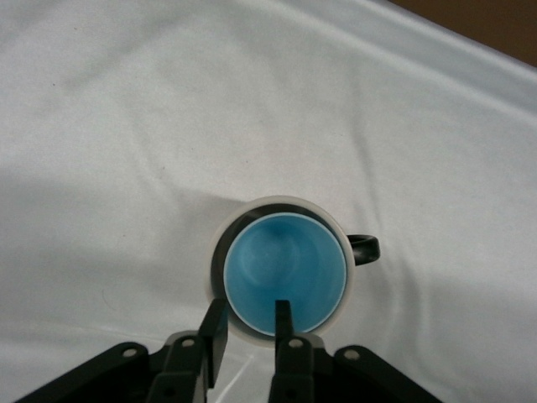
fingertips to the cloth at [127, 126] along approach axis: 11 centimeters
TCP delta to the mug at [336, 225]: 5 centimeters to the right, 5 centimeters up, 4 centimeters forward
TCP correction for the cloth at [127, 126]: 11 centimeters to the left, 12 centimeters up
